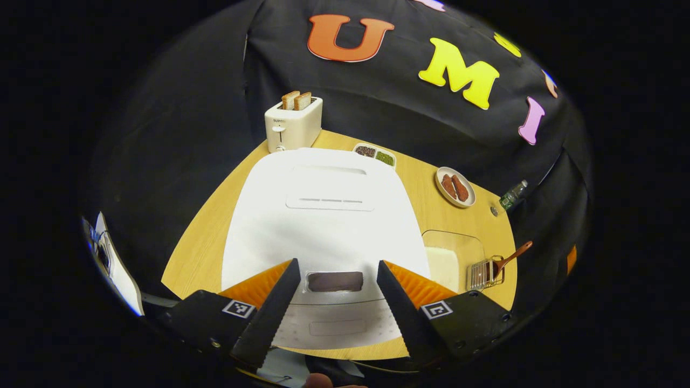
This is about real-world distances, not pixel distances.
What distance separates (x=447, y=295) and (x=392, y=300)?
43 mm

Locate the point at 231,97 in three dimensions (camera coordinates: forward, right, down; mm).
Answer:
(473, -455, -450)

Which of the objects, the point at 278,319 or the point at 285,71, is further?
the point at 285,71

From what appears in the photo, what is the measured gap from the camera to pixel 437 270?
0.32 meters

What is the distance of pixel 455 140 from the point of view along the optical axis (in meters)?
0.58

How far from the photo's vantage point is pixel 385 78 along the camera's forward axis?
0.47 m

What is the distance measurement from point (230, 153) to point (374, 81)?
70.6 cm

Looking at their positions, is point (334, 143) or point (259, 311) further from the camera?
point (334, 143)

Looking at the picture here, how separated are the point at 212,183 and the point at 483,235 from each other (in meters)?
1.14

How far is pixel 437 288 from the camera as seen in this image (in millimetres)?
94

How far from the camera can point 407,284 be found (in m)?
0.11

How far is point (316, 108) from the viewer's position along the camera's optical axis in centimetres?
44.0

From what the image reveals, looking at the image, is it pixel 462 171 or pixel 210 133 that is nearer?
pixel 210 133

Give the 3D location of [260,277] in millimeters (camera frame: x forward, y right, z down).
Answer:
(110, -66, 74)

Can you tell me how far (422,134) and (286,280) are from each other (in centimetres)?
71.4

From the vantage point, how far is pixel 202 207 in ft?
1.07

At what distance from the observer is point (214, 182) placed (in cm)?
65.4

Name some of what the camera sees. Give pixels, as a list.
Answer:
- closed white plastic rice cooker (323, 215)
